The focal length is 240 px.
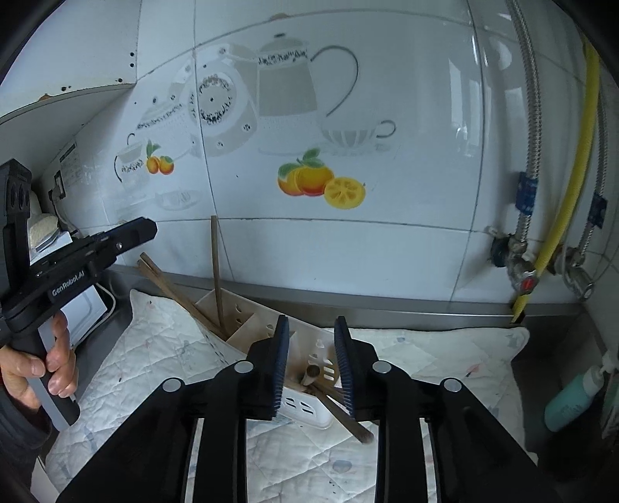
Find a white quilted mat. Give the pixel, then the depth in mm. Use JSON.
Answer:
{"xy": [154, 367], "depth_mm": 343}

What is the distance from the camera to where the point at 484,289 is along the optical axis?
10.48 inches

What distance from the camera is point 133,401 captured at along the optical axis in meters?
0.274

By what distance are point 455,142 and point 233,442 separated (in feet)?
0.923

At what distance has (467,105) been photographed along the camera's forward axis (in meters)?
0.162

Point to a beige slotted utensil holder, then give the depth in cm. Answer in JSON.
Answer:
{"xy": [252, 329], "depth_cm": 28.5}

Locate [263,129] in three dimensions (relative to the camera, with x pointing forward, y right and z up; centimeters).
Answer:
(23.3, -5.0, 14.9)

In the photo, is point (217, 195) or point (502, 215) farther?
point (217, 195)

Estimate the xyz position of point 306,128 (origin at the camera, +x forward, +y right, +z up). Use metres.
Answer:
(0.223, -0.003, 0.142)

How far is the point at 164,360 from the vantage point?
35.7 centimetres

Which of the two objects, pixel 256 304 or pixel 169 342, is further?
pixel 169 342

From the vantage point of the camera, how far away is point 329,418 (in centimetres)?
25.5

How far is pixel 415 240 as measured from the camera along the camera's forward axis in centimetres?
26.2

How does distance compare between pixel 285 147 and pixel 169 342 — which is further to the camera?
pixel 169 342

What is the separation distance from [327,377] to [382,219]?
183 mm

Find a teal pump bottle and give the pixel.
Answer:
[572,398]

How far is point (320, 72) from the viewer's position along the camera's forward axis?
185mm

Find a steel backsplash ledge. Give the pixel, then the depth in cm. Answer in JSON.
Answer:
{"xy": [387, 304], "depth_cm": 30.8}

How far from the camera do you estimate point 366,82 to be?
18.1 centimetres

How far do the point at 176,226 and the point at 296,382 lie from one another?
29.6 cm

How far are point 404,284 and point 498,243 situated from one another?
0.139 m
